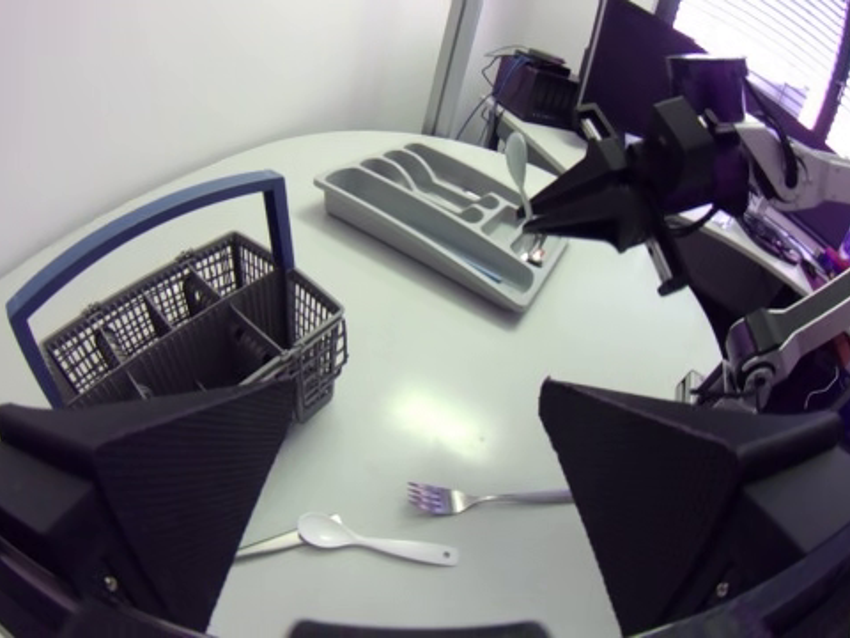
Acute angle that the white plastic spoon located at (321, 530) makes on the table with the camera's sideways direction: 9 deg
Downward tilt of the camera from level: 44 deg
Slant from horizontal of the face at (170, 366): 87 deg
